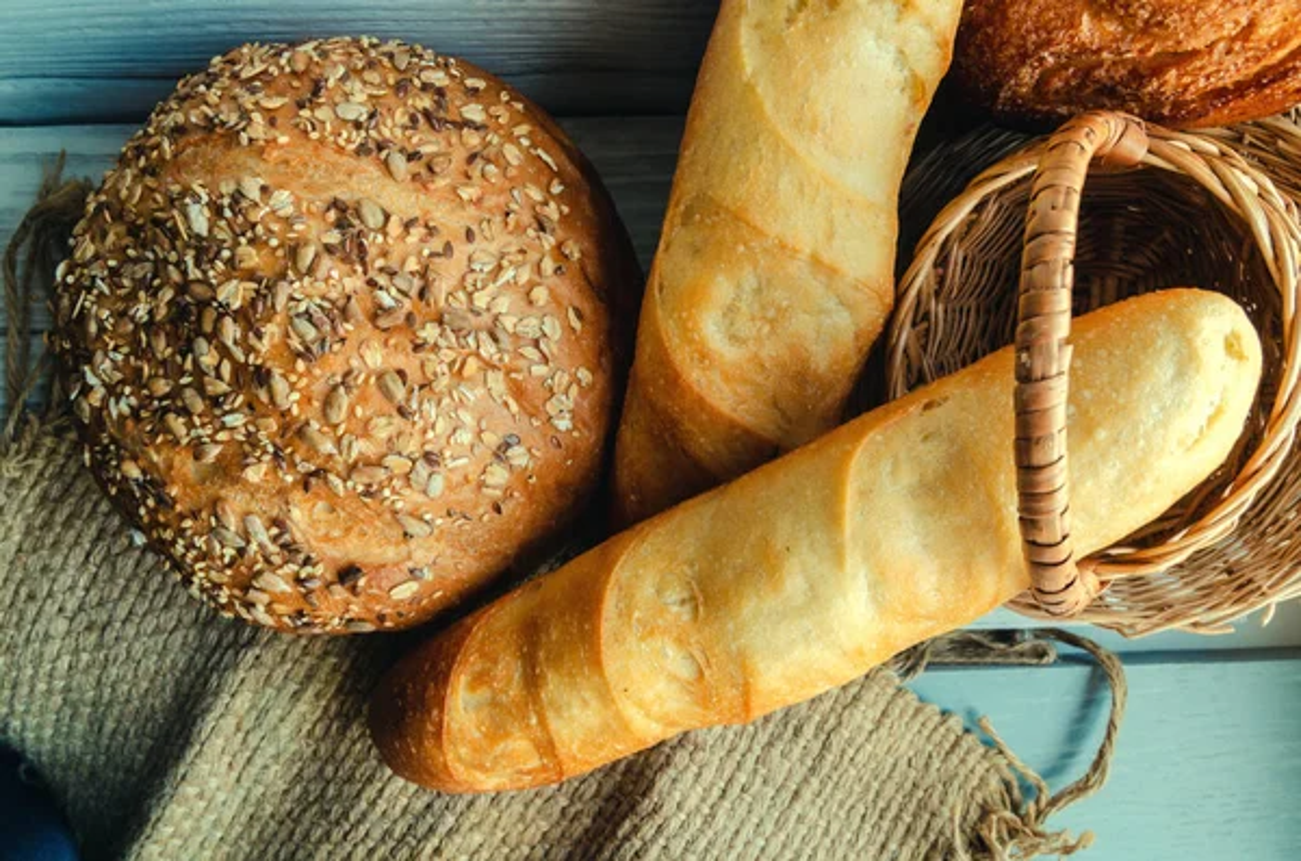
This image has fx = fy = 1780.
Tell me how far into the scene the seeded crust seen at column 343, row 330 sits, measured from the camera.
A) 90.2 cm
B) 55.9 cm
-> B)
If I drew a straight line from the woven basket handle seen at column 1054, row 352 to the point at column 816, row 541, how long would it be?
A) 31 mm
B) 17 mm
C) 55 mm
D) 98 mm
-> D)
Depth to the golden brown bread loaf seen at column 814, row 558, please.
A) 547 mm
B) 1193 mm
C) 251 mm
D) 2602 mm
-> A)
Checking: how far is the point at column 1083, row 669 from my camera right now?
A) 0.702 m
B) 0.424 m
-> A)
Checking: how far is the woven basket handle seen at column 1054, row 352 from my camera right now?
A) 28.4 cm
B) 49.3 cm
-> B)
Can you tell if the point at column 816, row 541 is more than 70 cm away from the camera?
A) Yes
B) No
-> B)
